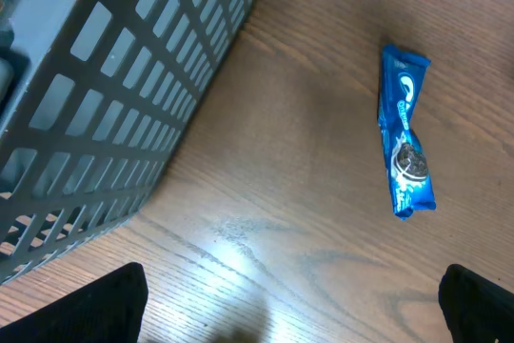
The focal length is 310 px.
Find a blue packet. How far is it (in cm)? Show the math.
Position in the image: (405, 65)
Endpoints: (402, 52), (409, 217)
Apparent size = √((409 - 402)² + (217 - 52)²) = 165 px
Actual size ≈ 19.4 cm
Distance from the camera = focal length · actual size / apparent size = 310 · 19.4 / 165 = 36.4 cm
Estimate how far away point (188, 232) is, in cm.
35.9
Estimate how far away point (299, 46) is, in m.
0.374
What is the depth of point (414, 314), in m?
0.364
